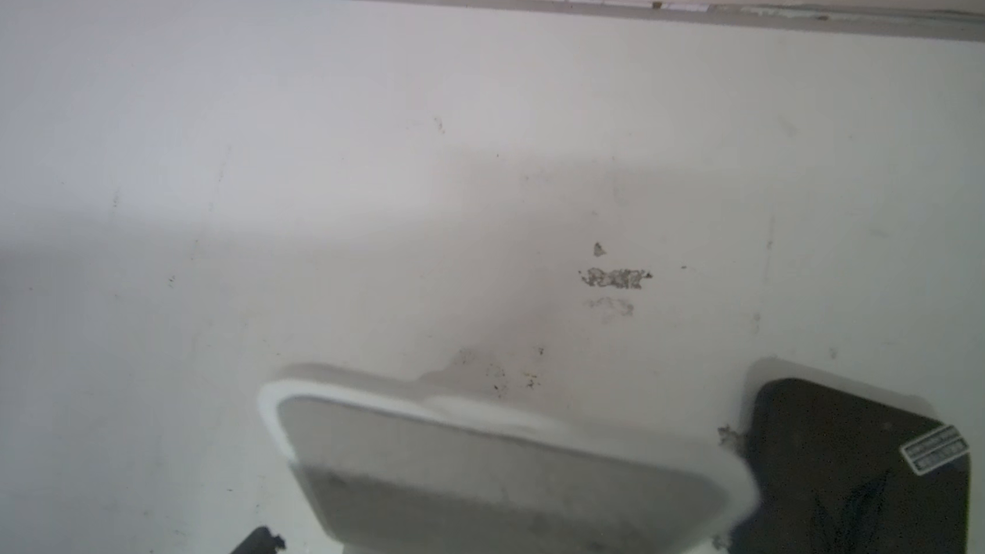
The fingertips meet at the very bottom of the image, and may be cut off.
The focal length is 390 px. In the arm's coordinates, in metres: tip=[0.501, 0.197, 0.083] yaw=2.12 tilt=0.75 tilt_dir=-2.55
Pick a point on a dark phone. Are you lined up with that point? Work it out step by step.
Dark phone: pixel (851, 523)
Where the gripper would land, going straight down: (447, 507)
Gap right in the image: about 0.151 m
Gap up in the image: about -0.004 m
Image right, in the arm's axes = (cos(yaw), sin(yaw)) = (cos(2.12), sin(2.12)) = (-0.522, 0.853)
Image up, in the arm's axes = (-sin(yaw), cos(yaw)) = (-0.853, -0.522)
Move = gap right * image right + gap up * image up = 0.151 * (-0.522, 0.853) + (-0.004) * (-0.853, -0.522) = (-0.075, 0.131) m
Target = tip + move = (0.501, 0.197) + (-0.075, 0.131) = (0.426, 0.328) m
Distance to move = sqrt((-0.075)^2 + 0.131^2) = 0.151 m
Lined up (within 0.02 m)? 0.151 >= 0.02, so no
